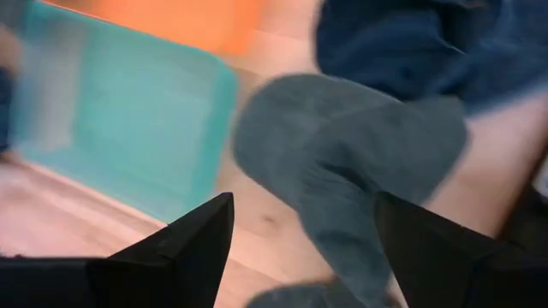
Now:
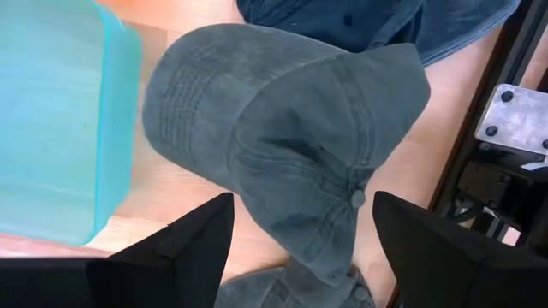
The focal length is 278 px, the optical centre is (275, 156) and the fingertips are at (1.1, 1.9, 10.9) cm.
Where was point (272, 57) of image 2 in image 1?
[335, 102]
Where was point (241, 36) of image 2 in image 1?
[313, 84]
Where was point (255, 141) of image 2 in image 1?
[312, 161]
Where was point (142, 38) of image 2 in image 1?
[239, 78]
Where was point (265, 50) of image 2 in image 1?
[330, 96]
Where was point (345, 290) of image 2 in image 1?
out of view
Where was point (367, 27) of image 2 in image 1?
[422, 80]
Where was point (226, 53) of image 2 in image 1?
[300, 96]
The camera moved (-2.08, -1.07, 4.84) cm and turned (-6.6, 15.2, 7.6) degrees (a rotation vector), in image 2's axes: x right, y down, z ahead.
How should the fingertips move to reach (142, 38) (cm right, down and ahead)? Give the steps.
In image 1: (239, 78)
Lens distortion: small
Without the rotation = (239, 78) rotated by (6.6, -15.2, -7.6) degrees = (142, 46)
Parallax in y = 46 - 38 = 8 px, too small to triangulate
Depth by eye ≈ 24.3 cm
Right of the camera = (x - centre x) · depth / focal length = (142 - 275) · 24.3 / 278 = -11.6 cm
Down from the camera = (y - centre y) · depth / focal length = (38 - 156) · 24.3 / 278 = -10.3 cm
From the fingertips = (right, down, depth) - fingertips = (-11.6, -10.3, 24.3) - (1.1, 1.9, 10.9) = (-12.7, -12.2, 13.4) cm
Would closing now pinch that exact spot? no
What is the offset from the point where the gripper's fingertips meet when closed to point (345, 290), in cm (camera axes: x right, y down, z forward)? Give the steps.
In image 1: out of view, so can't triangulate
Depth by eye ≈ 28.2 cm
Right of the camera ≈ 7.2 cm
Down from the camera ≈ 13.8 cm
From the fingertips = (right, down, depth) - fingertips = (7.2, 13.8, 28.2) - (1.1, 1.9, 10.9) = (6.1, 11.9, 17.3) cm
Would closing now pinch that exact spot? no
